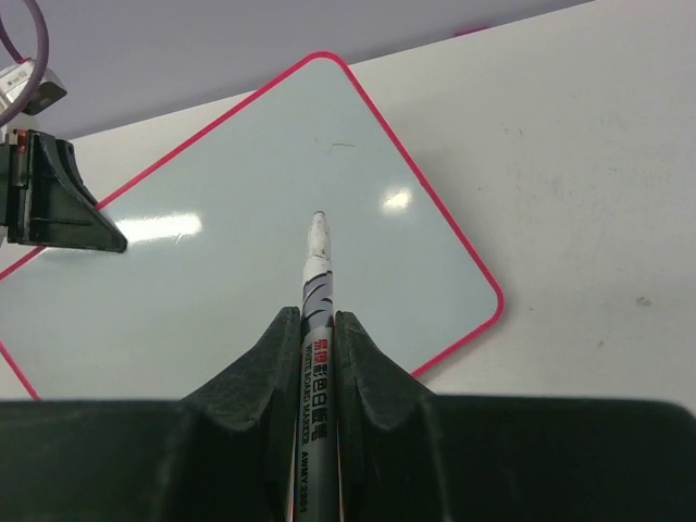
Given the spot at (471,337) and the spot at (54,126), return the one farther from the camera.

The spot at (54,126).

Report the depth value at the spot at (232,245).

About 17.2 in.

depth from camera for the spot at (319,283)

About 5.8 in.

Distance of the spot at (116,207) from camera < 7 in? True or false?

False.

